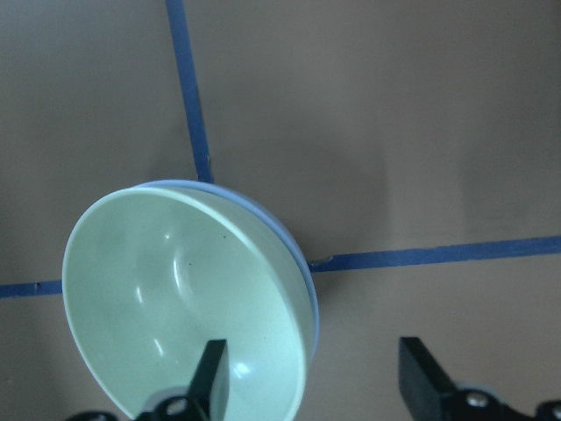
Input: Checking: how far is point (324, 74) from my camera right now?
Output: Depth: 22.1 centimetres.
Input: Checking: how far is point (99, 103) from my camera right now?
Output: Depth: 24.8 centimetres.
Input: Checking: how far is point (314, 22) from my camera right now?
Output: Depth: 21.5 centimetres.
